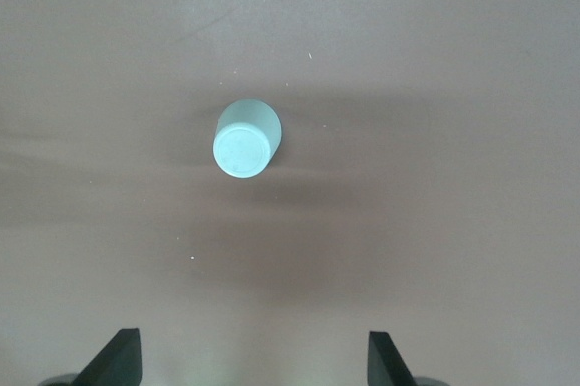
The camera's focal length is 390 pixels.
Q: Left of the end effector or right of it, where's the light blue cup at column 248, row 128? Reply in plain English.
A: From the hand's current position, the light blue cup at column 248, row 128 is to the left.
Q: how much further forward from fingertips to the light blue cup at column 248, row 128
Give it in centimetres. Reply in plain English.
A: Along the tool axis, the light blue cup at column 248, row 128 sits beyond the tool tip by 21.6cm.
